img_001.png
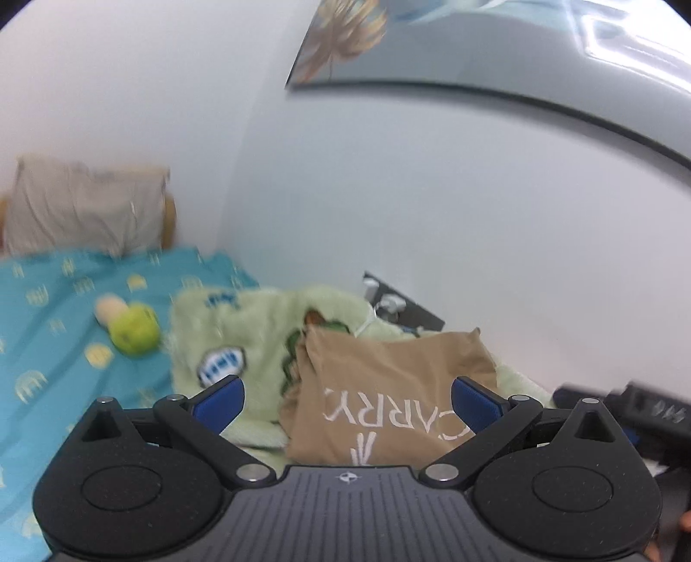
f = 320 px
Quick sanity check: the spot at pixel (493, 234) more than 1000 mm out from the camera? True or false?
false
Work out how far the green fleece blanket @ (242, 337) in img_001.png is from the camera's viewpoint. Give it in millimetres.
Around 472 mm.
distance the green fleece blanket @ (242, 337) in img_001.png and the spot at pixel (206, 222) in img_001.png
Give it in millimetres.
About 1119 mm.
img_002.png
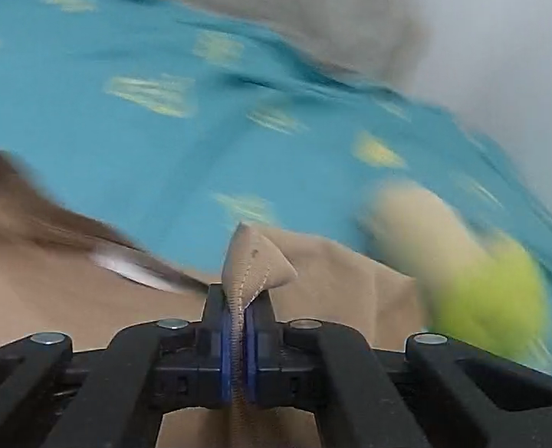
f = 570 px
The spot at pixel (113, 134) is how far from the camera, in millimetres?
385 mm or so.
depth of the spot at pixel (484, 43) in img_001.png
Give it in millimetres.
The depth is 511 mm.
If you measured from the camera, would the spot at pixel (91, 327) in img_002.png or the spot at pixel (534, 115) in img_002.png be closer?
Closer: the spot at pixel (91, 327) in img_002.png
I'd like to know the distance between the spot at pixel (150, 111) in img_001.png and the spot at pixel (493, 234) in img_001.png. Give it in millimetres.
The distance is about 1314 mm.
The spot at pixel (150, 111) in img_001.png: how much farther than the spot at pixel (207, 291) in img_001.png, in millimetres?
It's 427 mm farther away.
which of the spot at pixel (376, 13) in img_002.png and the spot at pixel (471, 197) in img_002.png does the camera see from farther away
The spot at pixel (376, 13) in img_002.png, I'd say.
